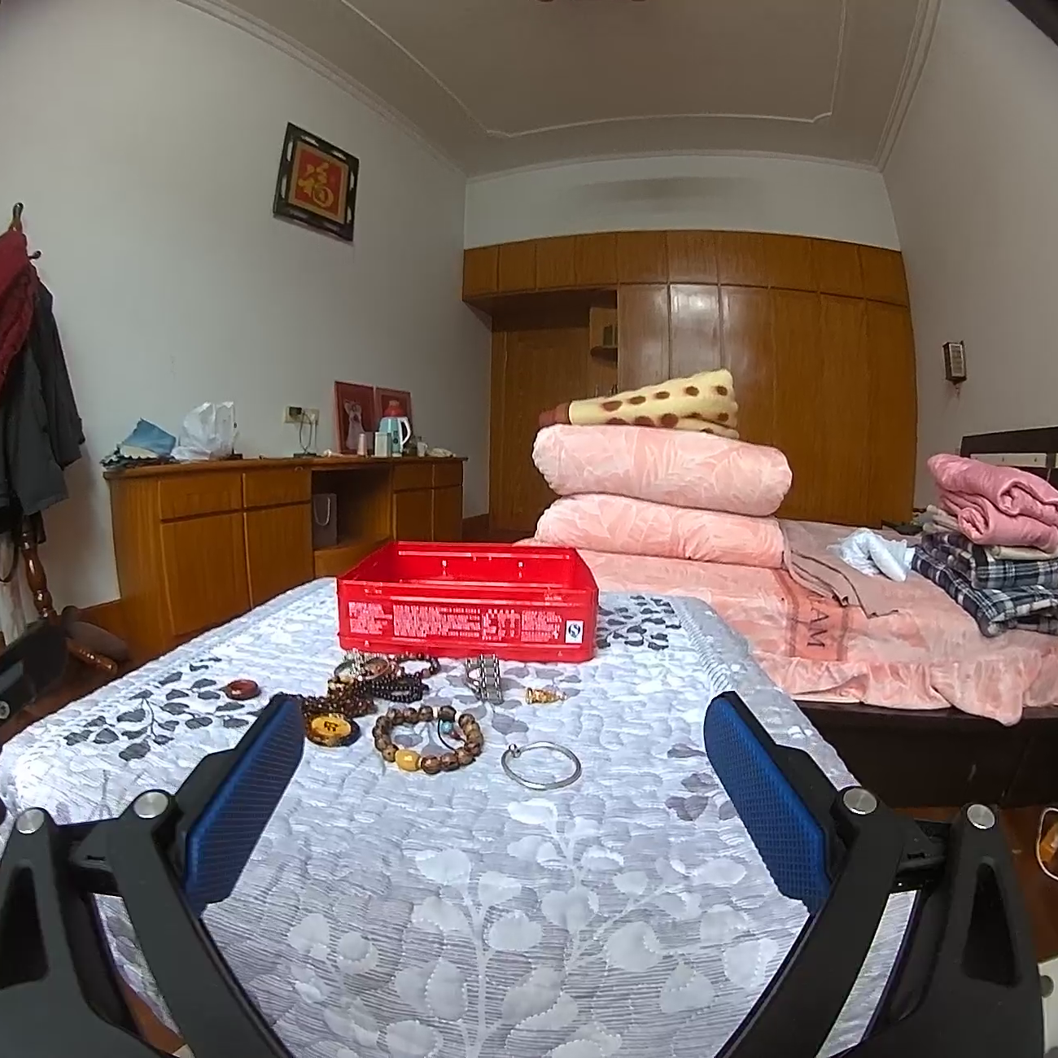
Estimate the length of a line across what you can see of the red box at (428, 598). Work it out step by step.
True size: about 24.0 cm
Edges: (337, 595), (597, 606)
Size in the image = sqrt((597 - 337)^2 + (606 - 595)^2) = 260 px
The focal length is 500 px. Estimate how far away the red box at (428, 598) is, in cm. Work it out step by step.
Distance = focal length * true size / size in the image = 500 * 24.0 / 260 = 46.2 cm
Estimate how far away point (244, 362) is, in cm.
210.9
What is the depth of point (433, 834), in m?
0.221
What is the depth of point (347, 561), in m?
2.279
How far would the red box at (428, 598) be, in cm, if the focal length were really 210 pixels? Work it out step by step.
Distance = focal length * true size / size in the image = 210 * 24.0 / 260 = 19.4 cm
